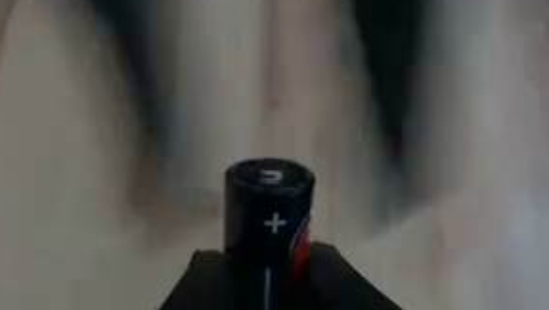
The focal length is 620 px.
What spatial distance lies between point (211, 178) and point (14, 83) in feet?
0.349

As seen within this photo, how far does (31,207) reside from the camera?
0.844 feet

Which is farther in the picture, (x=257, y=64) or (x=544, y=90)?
(x=544, y=90)

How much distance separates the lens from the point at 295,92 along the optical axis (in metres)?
0.349

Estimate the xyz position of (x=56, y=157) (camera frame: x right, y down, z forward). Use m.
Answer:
(-0.100, 0.001, 0.275)

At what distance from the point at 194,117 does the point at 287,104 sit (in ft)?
0.181

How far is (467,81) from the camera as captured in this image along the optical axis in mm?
403

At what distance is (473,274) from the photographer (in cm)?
31.9

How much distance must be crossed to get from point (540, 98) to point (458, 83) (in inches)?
2.28

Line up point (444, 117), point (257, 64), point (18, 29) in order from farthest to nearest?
point (444, 117) > point (257, 64) > point (18, 29)

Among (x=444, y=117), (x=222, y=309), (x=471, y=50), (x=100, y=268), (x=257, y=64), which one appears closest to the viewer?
(x=222, y=309)

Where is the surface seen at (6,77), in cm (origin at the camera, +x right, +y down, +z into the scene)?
(-13.1, -3.8, 29.0)

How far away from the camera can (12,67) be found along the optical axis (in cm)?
29.4

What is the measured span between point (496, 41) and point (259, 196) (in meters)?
0.381

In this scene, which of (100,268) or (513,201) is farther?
(513,201)

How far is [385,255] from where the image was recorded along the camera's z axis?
0.307 m

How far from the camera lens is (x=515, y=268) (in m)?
0.330

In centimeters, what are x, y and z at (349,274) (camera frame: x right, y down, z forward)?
(1.0, 1.7, 9.3)

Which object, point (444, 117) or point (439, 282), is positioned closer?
point (439, 282)

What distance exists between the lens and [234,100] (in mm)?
330

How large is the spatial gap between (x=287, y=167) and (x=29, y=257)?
182 mm

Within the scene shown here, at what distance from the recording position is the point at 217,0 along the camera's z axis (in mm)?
370

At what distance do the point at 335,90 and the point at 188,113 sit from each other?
0.298 ft
